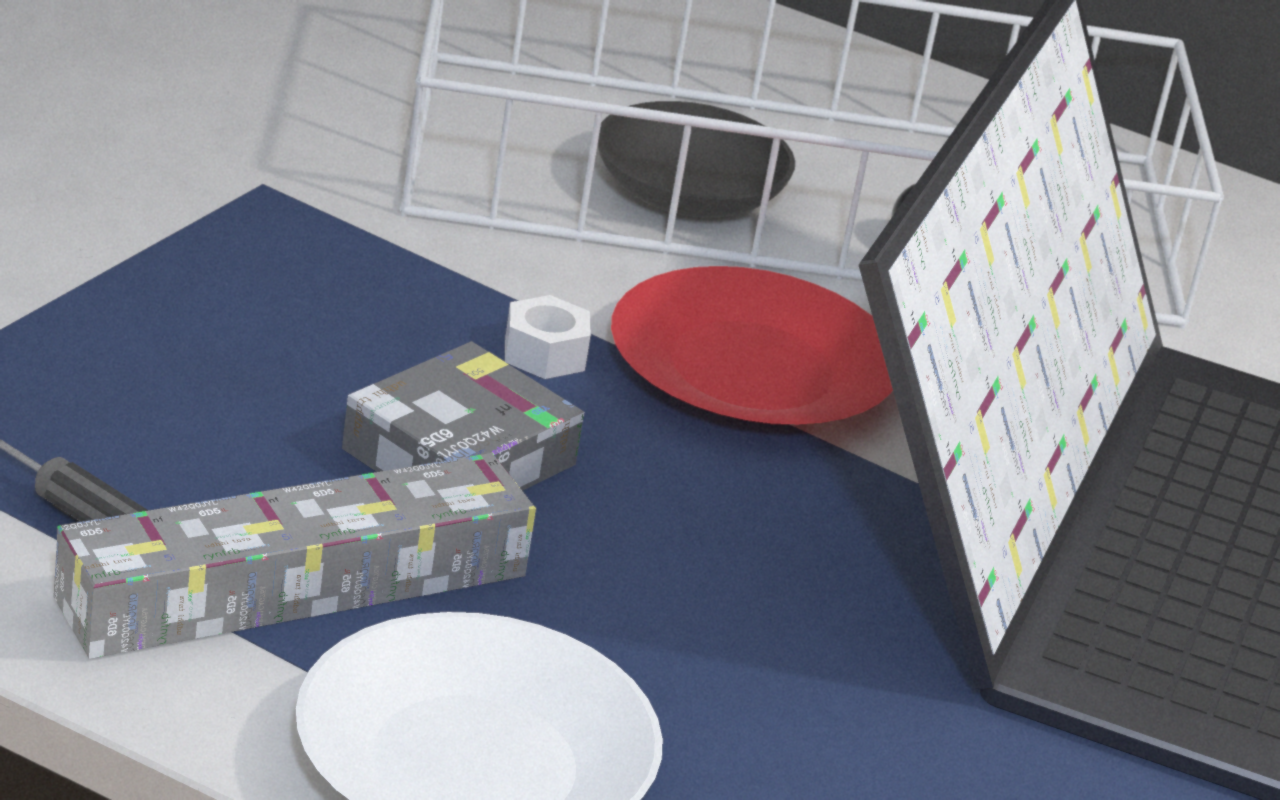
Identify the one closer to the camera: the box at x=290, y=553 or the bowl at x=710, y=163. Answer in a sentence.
The nearer one is the box.
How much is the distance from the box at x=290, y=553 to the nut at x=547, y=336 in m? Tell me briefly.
Somewhere around 0.24 meters.
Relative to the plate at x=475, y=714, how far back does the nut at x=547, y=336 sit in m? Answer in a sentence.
I'd say 0.22 meters.
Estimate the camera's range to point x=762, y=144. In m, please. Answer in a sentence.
It's roughly 1.70 meters from the lens.
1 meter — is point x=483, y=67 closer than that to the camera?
No
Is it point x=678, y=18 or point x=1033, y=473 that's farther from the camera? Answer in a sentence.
Point x=678, y=18 is further.
